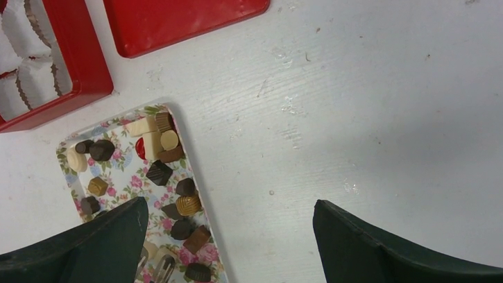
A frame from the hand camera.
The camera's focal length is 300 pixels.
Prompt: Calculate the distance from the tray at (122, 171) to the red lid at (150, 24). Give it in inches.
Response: 8 inches.

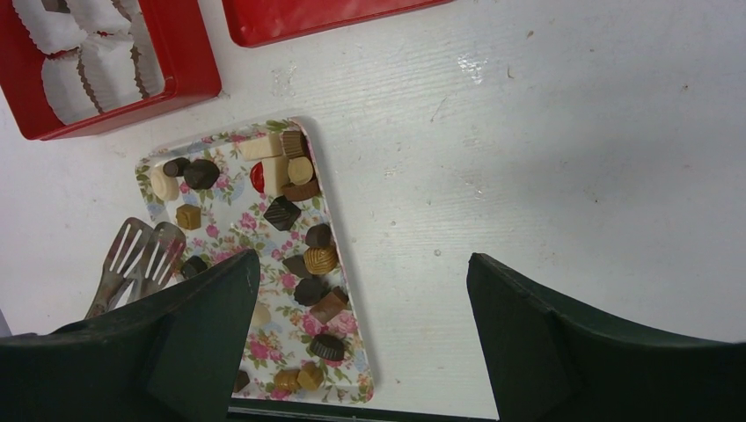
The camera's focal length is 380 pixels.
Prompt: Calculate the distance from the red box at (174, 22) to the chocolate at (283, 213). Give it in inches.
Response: 7 inches.

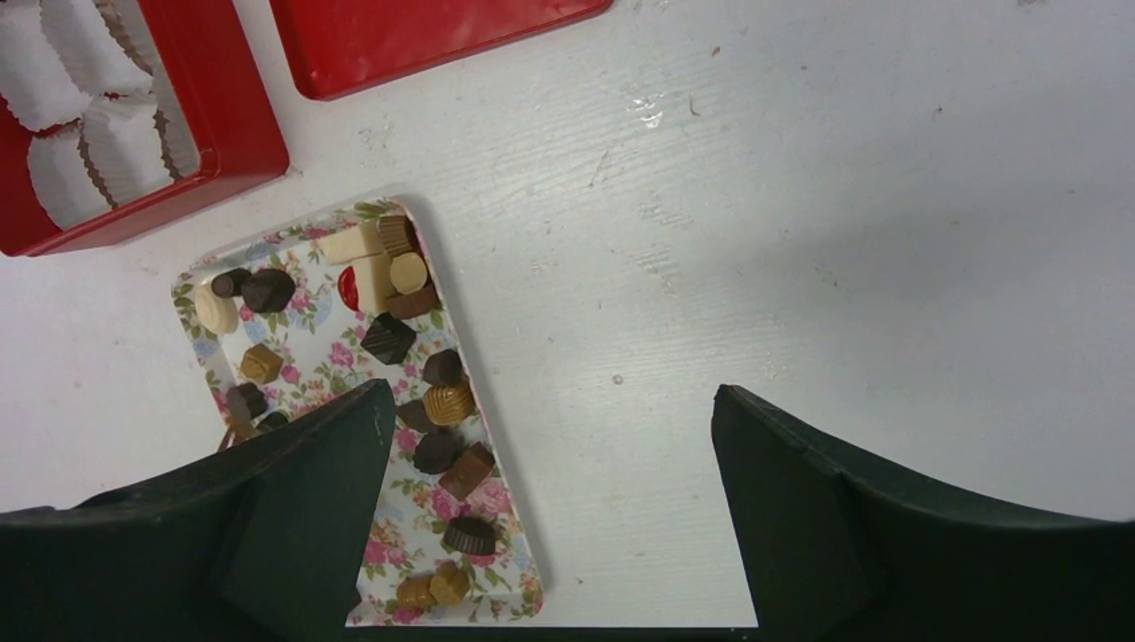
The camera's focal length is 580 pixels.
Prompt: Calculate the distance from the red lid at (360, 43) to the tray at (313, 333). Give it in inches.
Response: 7 inches.

